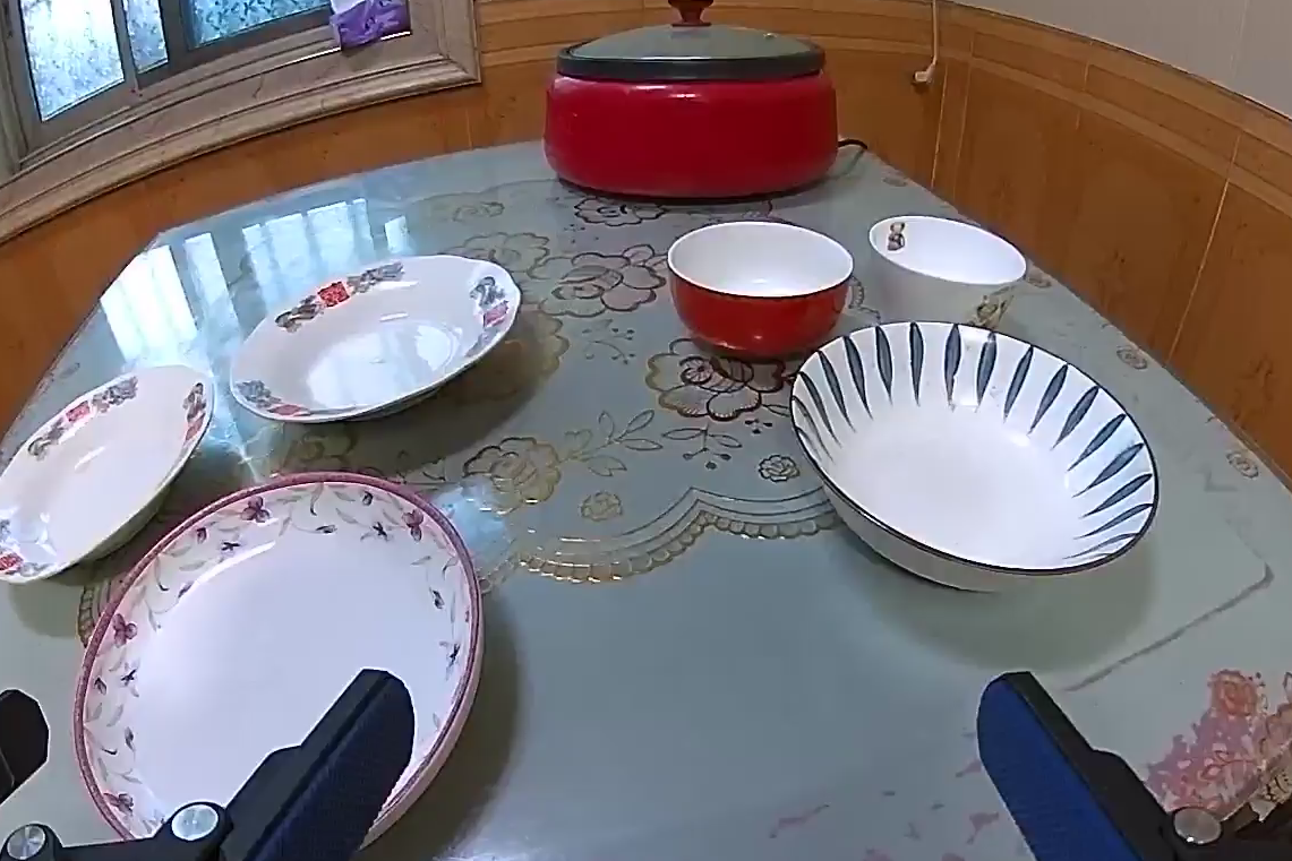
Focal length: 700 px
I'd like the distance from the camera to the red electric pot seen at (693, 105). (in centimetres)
57.5 centimetres
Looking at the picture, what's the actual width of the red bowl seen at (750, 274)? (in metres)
0.103 metres
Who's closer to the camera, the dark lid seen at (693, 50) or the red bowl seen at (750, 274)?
The red bowl
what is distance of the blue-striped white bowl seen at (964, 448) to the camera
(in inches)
14.1 inches
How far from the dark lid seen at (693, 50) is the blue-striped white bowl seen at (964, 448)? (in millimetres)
472 millimetres
